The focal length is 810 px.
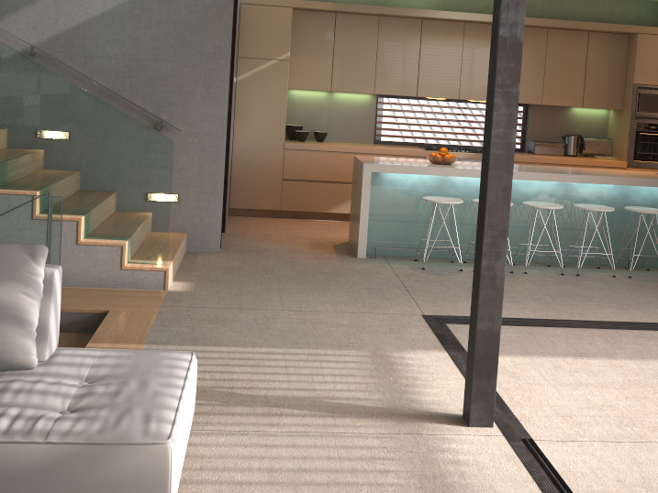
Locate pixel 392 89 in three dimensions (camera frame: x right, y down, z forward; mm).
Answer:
(764, -1895, 9638)

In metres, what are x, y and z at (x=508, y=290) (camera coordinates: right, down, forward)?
(1.50, 0.36, 6.81)

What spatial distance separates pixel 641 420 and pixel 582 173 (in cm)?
398

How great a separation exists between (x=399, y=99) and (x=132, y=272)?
16.9 ft

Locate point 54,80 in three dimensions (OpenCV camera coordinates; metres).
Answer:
(-2.01, -1.21, 5.86)

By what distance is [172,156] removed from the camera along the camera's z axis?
6.05m

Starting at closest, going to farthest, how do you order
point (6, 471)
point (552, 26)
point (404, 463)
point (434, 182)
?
point (6, 471) < point (404, 463) < point (434, 182) < point (552, 26)

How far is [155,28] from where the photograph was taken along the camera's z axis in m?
7.11

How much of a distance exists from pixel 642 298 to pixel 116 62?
4.98 metres

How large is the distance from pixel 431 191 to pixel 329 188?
2068 mm

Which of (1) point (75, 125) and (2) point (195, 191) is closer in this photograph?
(1) point (75, 125)

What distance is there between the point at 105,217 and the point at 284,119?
146 inches

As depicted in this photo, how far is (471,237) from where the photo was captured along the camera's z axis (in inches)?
303

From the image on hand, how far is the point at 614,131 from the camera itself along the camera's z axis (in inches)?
400

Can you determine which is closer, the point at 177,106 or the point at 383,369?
the point at 383,369

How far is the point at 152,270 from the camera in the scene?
6.12 m

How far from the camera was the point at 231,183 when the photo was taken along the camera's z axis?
9.49m

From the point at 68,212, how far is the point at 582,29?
21.6ft

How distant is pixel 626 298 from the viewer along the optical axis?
267 inches

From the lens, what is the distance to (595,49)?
974 cm

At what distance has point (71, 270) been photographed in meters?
6.07

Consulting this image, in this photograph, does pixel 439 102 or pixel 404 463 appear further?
pixel 439 102

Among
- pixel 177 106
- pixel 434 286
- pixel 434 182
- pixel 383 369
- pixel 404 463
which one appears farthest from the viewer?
pixel 434 182
